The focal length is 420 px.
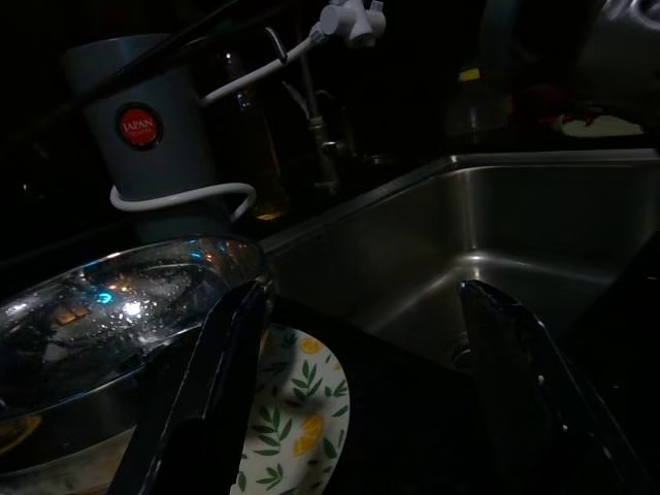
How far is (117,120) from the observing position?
428 millimetres

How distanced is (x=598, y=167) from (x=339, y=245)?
400 mm

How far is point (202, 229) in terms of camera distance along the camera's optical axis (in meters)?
0.49

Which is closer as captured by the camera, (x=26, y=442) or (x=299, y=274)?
(x=26, y=442)

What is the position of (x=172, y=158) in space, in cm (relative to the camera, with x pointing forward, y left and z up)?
(45.3, 17.2, 9.3)

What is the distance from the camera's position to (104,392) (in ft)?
0.47

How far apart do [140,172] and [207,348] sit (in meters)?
0.42

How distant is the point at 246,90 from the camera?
530mm

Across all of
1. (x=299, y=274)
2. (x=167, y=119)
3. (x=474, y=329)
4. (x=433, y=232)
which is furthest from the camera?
(x=433, y=232)

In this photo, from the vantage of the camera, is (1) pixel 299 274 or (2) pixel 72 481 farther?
(1) pixel 299 274

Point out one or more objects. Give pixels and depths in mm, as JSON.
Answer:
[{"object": "grey jug", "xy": [149, 134], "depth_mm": 437}]

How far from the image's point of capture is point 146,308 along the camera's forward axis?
26.6 cm

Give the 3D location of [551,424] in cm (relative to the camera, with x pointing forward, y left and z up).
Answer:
(6.6, -3.5, -2.9)

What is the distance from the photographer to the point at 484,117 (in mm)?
865

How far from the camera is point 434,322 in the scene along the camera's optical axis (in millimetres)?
656

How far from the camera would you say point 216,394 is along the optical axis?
0.227ft

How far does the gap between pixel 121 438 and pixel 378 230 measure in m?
0.54

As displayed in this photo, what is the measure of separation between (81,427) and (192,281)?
0.13m
